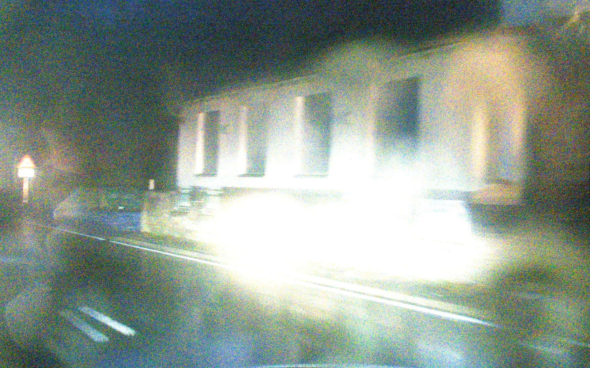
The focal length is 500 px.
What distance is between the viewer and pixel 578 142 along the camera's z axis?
341 inches

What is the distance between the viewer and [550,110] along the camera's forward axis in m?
9.08

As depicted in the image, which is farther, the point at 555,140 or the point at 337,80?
the point at 337,80

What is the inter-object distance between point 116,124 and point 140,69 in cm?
382

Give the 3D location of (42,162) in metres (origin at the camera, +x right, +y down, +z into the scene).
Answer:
(-14.91, -1.01, 28.73)

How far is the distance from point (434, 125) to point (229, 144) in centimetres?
673

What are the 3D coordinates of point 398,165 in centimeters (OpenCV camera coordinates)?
(197, -30, 985)

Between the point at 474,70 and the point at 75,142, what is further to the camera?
the point at 75,142

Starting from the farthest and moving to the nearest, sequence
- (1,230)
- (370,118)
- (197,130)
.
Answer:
(1,230), (197,130), (370,118)

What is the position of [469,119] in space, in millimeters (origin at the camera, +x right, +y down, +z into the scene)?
(2914, -1010, 8520)

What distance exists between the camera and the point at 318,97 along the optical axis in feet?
38.1

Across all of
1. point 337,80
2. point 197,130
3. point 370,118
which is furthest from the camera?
point 197,130

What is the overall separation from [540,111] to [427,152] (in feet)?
7.76

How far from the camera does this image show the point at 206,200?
41.9 feet

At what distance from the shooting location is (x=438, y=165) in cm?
894

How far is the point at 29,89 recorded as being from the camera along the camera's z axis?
100 feet

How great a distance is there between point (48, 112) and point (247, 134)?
2419 centimetres

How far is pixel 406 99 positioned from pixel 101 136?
29248 millimetres

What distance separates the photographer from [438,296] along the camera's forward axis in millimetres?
6763

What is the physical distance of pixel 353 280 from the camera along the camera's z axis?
304 inches

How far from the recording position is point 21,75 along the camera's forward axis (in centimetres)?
2972

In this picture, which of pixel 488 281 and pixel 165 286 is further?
pixel 165 286

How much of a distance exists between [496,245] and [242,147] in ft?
27.4
